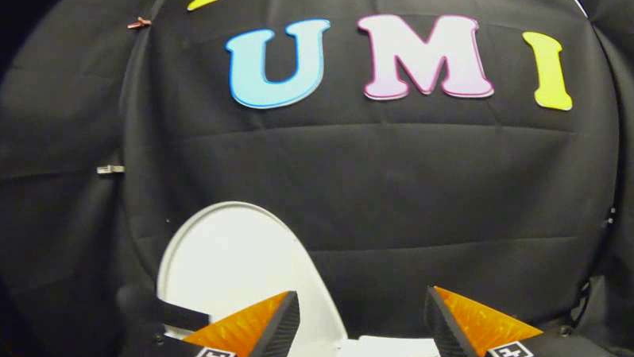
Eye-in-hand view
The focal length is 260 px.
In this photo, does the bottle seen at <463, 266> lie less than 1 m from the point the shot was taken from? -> I can't answer that: there isn't a bottle in the photo.
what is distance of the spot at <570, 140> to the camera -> Approx. 0.517 m.
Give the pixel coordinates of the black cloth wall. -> <402, 195>
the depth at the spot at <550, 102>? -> Approx. 0.522 m.
